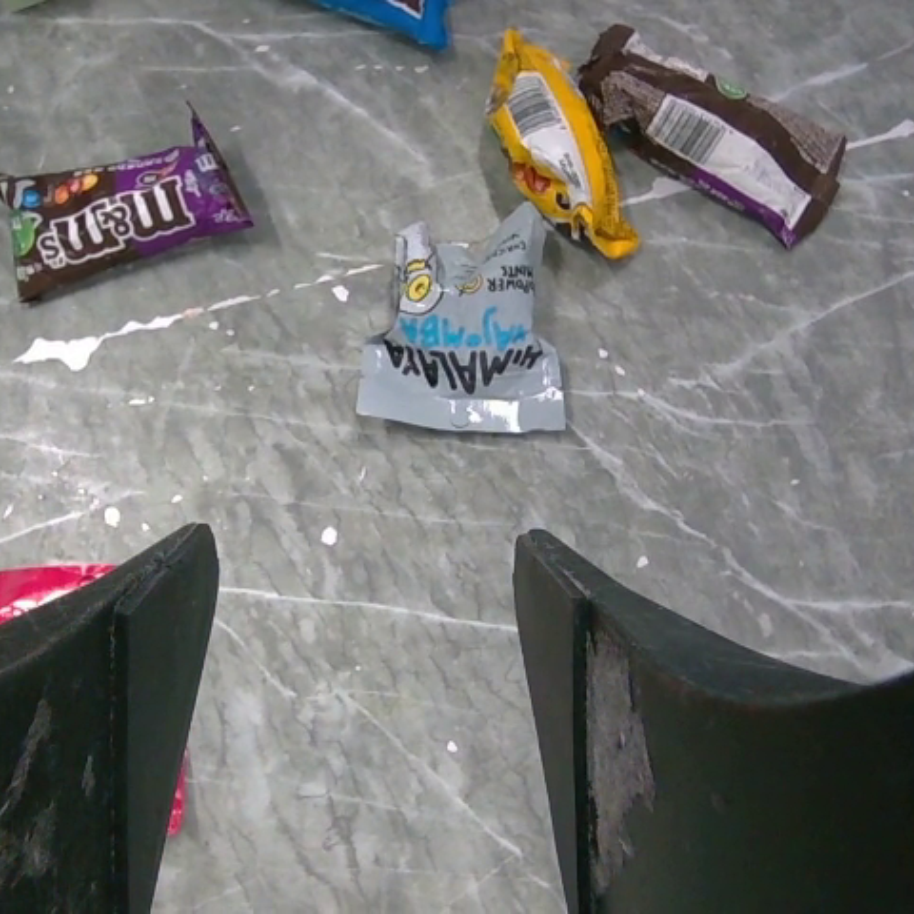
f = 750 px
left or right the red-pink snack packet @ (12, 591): left
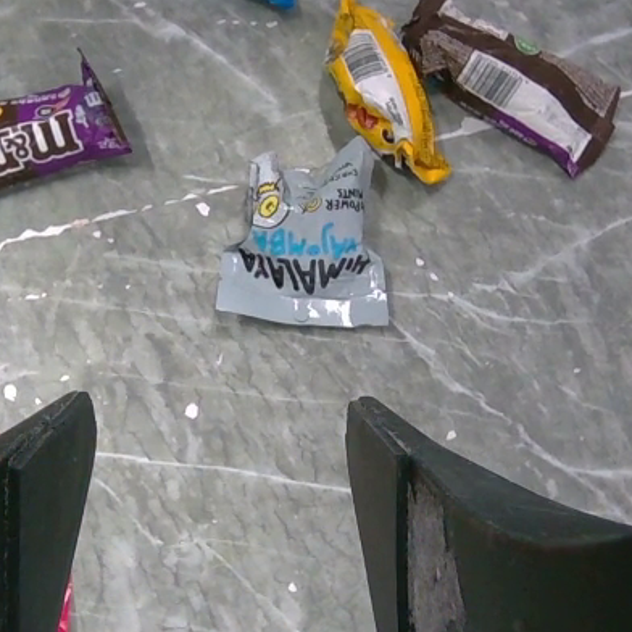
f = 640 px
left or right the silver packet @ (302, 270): right
